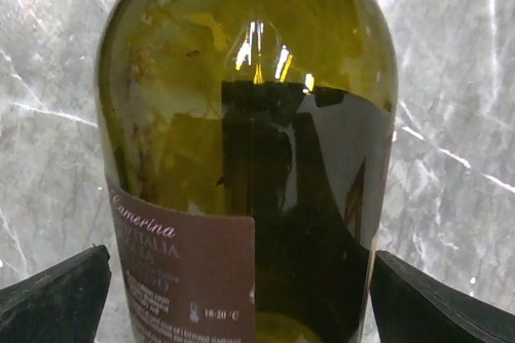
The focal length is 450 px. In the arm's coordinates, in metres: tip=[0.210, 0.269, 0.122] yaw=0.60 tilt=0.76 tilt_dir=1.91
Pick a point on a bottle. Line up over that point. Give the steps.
Bottle: pixel (246, 67)
Going straight down, the gripper lands at: (235, 260)
Offset right in the image ≈ -0.008 m (measured in the arm's xy plane; from this camera angle, the point appears right of the landing spot)
Offset up in the image ≈ 0.054 m
Image right, in the arm's axes = (cos(yaw), sin(yaw)) = (cos(0.60), sin(0.60)) = (0.825, 0.565)
Image up, in the arm's axes = (-sin(yaw), cos(yaw)) = (-0.565, 0.825)
Move = offset right × image right + offset up × image up = -0.008 × (0.825, 0.565) + 0.054 × (-0.565, 0.825) = (-0.037, 0.040) m
New position = tip + move = (0.210, 0.269) + (-0.037, 0.040) = (0.173, 0.309) m
Length of the move = √((-0.037)² + 0.040²) = 0.054 m
Lined up before the move (within 0.02 m)? 0.054 ≥ 0.02, so no
